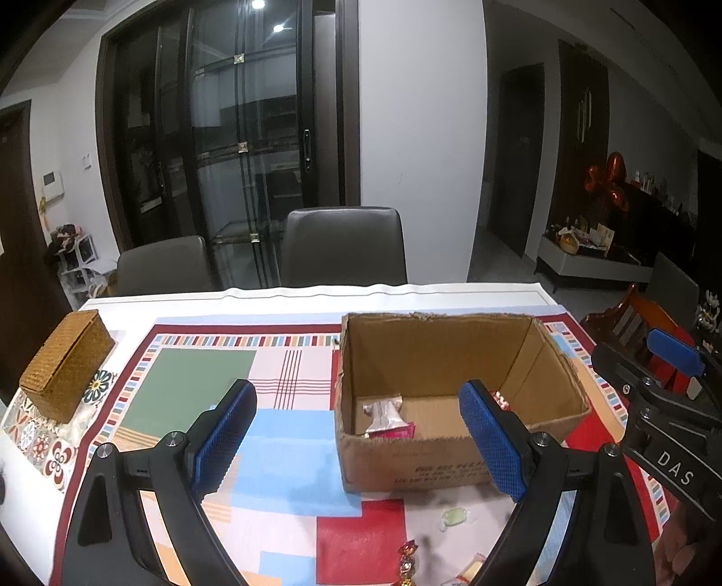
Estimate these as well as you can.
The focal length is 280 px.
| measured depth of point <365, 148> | 1.094 m |
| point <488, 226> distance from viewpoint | 3.240 m |
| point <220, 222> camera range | 1.403 m |
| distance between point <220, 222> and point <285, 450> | 1.454 m |
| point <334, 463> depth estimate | 0.302 m |
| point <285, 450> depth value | 0.314 m |
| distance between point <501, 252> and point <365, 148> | 2.169 m |
